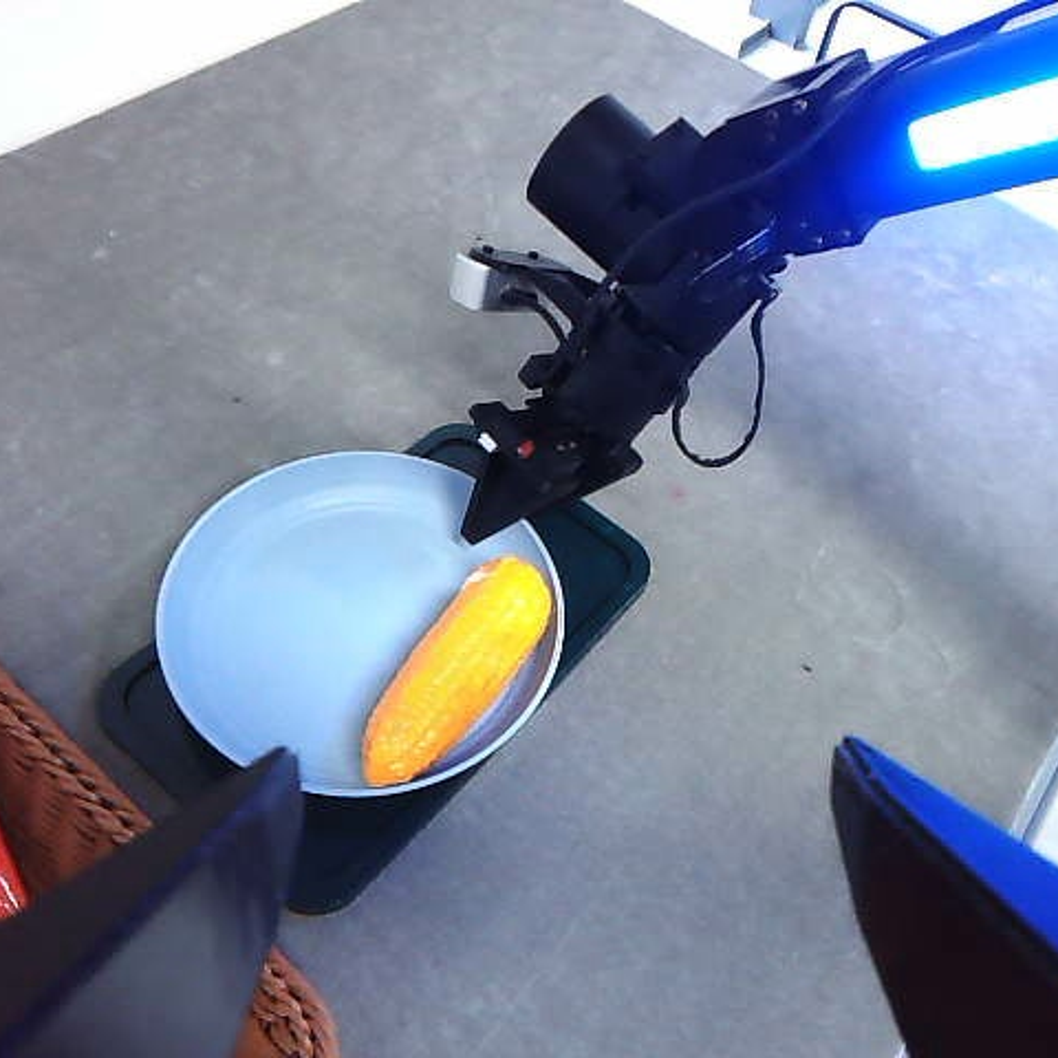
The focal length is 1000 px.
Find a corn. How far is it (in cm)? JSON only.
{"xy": [463, 666], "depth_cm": 48.6}
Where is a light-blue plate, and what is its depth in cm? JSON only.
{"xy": [289, 594], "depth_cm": 53.9}
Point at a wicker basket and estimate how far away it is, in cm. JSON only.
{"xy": [47, 818], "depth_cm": 42.0}
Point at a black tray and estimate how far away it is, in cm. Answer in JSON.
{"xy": [611, 563], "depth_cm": 58.3}
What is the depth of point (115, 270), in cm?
66.9
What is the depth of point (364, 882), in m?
0.454
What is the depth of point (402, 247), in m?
0.725
